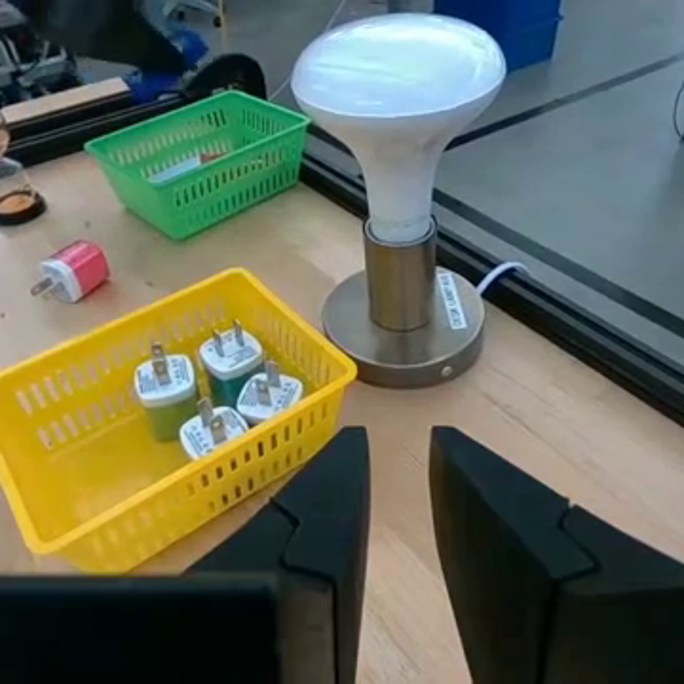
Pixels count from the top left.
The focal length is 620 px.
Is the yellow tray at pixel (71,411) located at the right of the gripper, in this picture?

nope

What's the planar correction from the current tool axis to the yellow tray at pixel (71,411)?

It's 15.0 centimetres to the left and 9.0 centimetres down in the gripper's frame.

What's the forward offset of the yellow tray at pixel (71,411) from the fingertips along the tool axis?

19.1 centimetres ahead.

